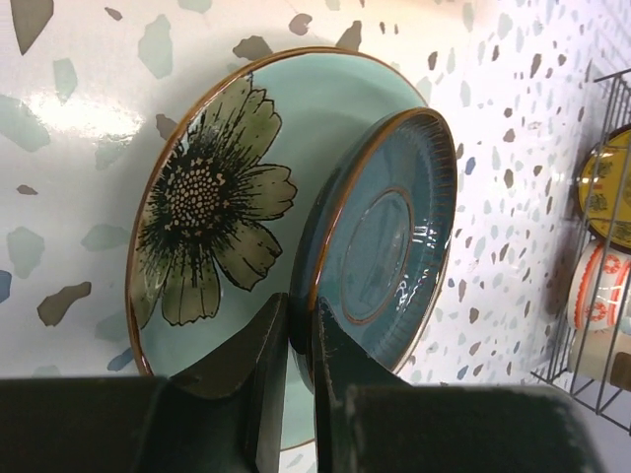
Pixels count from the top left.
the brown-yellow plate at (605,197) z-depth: 43.7 centimeters
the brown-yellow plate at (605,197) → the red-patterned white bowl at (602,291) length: 10.8 centimeters
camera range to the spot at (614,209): 41.2 centimeters
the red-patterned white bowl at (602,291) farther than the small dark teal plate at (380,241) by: 22.6 centimeters
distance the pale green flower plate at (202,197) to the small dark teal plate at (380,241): 9.0 centimeters
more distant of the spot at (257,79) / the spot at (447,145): the spot at (447,145)
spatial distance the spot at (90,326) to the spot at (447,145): 18.0 centimeters
